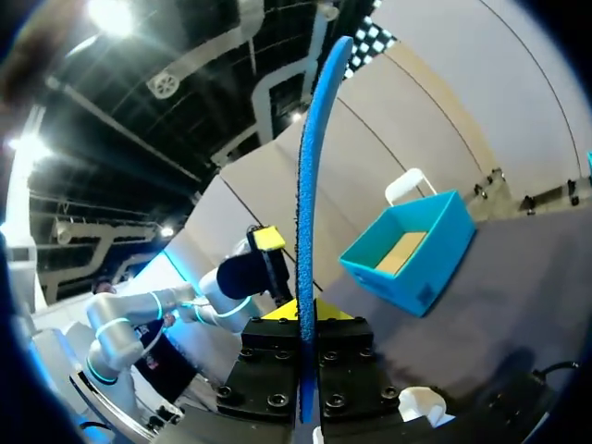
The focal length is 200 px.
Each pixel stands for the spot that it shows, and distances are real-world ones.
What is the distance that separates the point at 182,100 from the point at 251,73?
1694mm

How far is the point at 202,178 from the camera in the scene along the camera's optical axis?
216.44 inches

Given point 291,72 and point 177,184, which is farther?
point 177,184

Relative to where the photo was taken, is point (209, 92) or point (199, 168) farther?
point (199, 168)

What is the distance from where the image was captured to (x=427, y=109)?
147.6 cm

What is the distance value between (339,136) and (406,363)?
6.304 feet

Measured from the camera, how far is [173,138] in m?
3.48

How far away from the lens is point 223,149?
5212mm

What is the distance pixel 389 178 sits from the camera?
182.9cm

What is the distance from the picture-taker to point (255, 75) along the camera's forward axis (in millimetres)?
3487

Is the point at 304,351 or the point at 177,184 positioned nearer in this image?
the point at 304,351

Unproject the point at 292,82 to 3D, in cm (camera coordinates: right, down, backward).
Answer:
(-44.9, -406.8, -436.5)

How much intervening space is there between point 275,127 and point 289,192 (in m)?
4.84

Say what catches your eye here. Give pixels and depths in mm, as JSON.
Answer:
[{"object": "insole", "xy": [311, 176], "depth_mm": 78}]

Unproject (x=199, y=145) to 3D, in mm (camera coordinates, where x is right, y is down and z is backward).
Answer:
(-2989, -2238, -4383)

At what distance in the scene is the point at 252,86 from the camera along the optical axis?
377.3cm

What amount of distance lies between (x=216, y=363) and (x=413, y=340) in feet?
8.03

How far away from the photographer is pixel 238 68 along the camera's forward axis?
3017 millimetres
